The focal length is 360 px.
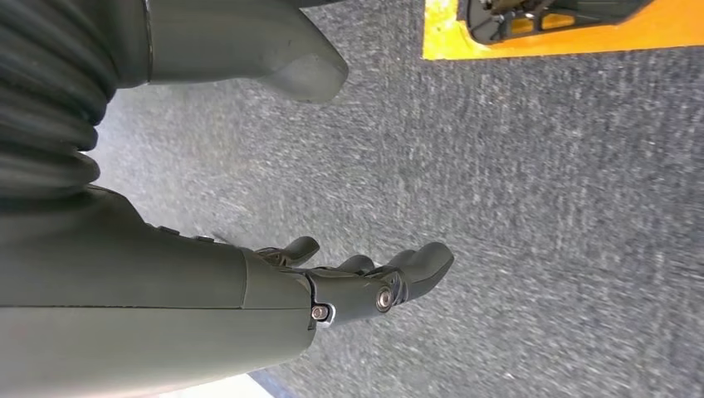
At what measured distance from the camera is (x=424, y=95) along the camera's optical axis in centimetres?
56.5

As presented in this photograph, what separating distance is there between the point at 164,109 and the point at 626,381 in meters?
1.378

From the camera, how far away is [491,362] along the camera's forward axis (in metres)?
0.583

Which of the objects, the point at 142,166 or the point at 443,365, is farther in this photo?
the point at 142,166

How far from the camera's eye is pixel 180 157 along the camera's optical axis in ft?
3.999

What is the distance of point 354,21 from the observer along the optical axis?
623 millimetres

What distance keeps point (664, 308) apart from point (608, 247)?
3.46 inches

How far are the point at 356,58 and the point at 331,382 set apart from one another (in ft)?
2.473

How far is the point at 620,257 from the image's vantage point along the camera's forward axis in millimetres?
436

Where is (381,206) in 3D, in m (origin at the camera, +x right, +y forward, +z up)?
(0.057, 0.672, -0.006)

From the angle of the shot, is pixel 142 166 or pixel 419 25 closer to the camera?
pixel 419 25

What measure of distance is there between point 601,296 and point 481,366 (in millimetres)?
232

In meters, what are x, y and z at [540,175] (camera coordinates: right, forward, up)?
(0.255, 0.477, 0.038)

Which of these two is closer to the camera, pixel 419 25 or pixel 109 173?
pixel 419 25

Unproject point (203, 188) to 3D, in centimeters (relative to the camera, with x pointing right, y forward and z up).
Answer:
(-47.3, 114.7, 4.9)

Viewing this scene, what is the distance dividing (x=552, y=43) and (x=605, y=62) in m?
0.063

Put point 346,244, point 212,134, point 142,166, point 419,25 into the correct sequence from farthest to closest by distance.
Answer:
point 142,166 > point 212,134 > point 346,244 > point 419,25

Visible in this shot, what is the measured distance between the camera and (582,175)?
44.5 centimetres

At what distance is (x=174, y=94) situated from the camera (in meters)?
1.151

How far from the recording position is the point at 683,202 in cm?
38.8

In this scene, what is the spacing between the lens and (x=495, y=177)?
51.9 cm

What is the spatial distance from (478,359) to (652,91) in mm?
453

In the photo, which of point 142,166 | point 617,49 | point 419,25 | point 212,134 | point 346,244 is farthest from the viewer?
point 142,166
